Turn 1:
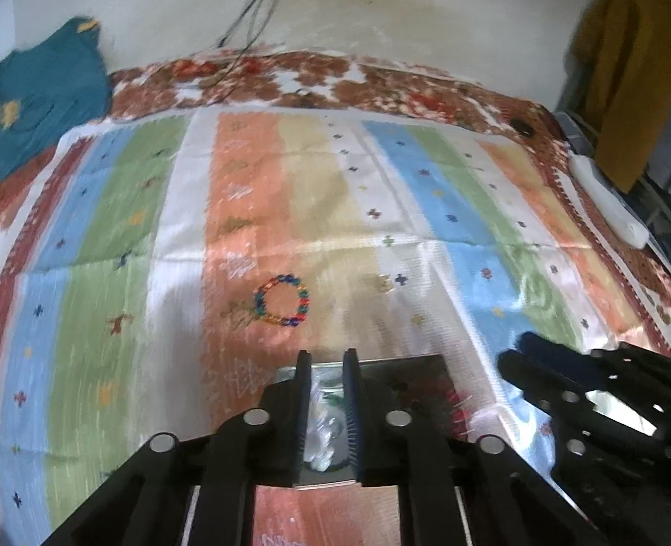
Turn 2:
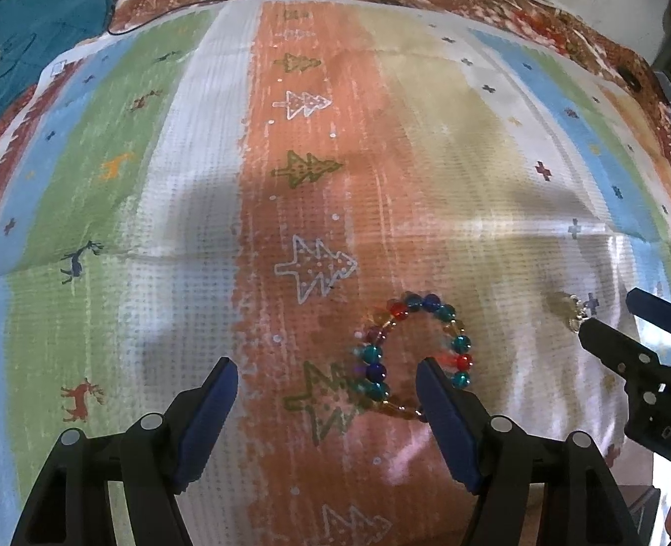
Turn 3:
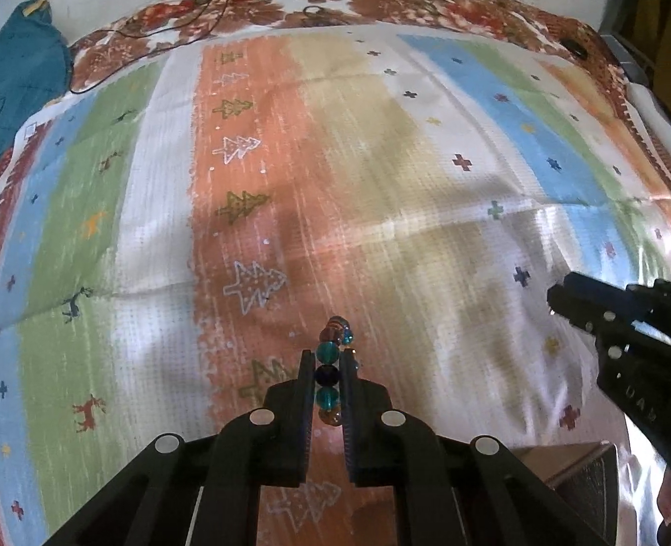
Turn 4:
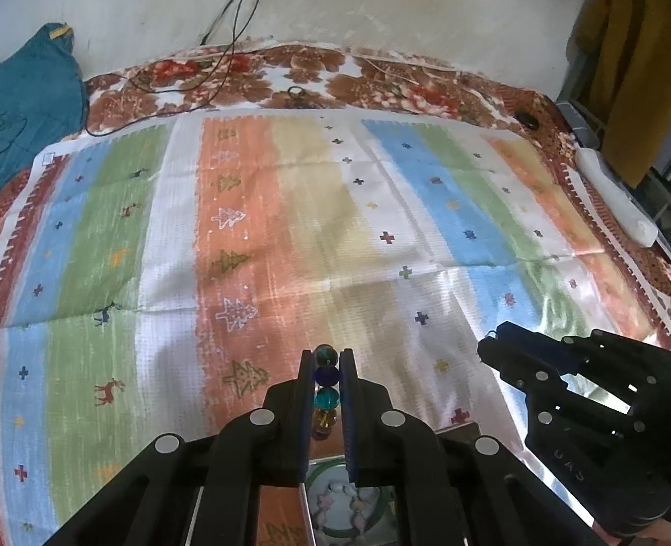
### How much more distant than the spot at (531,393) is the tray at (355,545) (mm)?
57 mm.

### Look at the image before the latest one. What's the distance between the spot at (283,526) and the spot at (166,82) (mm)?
461 mm.

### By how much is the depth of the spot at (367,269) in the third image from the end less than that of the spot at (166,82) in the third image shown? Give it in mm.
137 mm.

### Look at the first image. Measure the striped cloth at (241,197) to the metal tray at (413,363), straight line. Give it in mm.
313 mm.

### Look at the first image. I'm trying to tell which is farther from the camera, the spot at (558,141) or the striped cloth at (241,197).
The spot at (558,141).

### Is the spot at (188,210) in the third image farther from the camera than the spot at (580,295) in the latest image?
Nope.

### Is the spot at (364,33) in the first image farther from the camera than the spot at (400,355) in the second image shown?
Yep.

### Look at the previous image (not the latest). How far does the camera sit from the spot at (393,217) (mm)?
211 mm.

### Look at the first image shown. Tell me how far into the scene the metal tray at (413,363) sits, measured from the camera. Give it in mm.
231 mm.

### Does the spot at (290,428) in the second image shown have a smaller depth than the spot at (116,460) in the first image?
Yep.

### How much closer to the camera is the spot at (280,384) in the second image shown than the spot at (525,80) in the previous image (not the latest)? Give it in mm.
239 mm.

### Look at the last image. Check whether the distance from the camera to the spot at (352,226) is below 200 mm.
Nope.

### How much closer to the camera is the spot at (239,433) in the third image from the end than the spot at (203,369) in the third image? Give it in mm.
46 mm.

